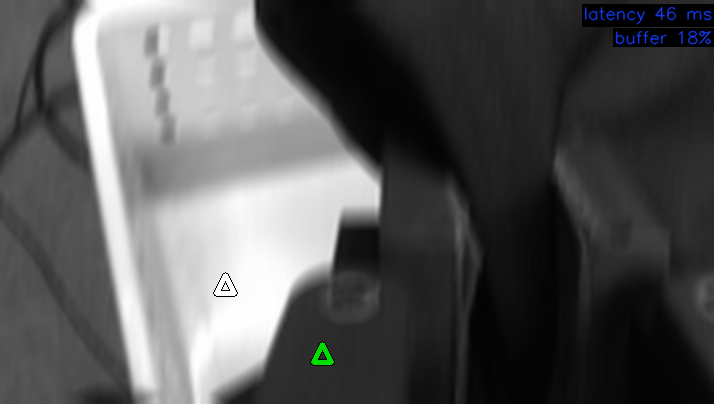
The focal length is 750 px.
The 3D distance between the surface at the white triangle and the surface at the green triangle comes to 9 inches.
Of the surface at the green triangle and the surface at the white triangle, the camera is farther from the surface at the white triangle.
